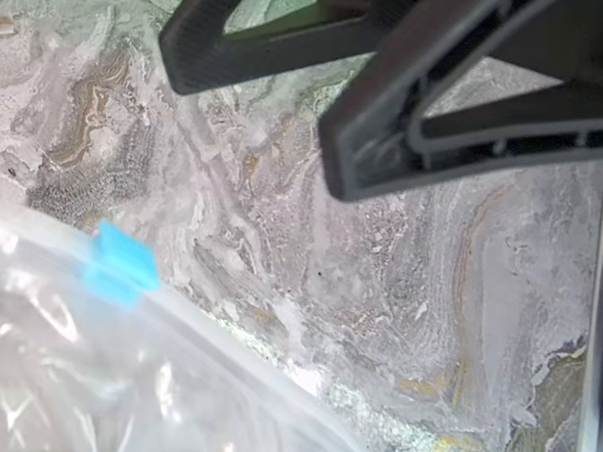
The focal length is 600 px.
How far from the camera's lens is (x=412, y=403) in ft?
1.253

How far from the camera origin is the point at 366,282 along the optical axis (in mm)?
386

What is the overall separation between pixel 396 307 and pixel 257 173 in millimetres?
104

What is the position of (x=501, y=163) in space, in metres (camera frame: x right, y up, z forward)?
(0.032, 0.011, 0.122)

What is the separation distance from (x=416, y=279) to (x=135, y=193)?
0.561 ft

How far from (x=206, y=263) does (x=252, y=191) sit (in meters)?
0.050

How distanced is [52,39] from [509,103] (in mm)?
278

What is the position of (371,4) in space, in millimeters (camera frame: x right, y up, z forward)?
(16, 52, 163)

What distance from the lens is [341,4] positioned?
0.540ft

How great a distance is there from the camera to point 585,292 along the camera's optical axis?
45.8cm

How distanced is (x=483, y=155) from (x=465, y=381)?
0.299m

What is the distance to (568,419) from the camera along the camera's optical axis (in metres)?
0.427

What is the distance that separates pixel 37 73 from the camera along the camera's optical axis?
0.316 metres

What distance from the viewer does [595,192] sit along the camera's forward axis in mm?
482

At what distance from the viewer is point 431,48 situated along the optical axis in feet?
0.323

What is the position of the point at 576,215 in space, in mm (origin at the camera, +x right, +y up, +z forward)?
(160, 11, 471)

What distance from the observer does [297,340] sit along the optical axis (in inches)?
14.09

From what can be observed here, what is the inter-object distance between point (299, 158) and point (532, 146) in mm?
265
